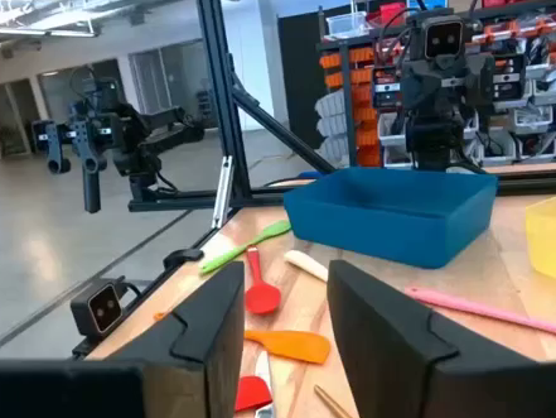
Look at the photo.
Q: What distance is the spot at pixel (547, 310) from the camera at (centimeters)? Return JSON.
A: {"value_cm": 40.0}
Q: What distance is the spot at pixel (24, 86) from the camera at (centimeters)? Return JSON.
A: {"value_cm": 489.3}
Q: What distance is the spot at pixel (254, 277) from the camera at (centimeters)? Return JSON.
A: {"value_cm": 52.9}
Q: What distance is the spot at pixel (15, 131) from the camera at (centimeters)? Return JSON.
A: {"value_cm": 504.5}
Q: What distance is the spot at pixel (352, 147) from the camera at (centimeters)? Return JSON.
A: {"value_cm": 281.8}
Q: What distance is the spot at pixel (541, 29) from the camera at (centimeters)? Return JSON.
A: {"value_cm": 195.7}
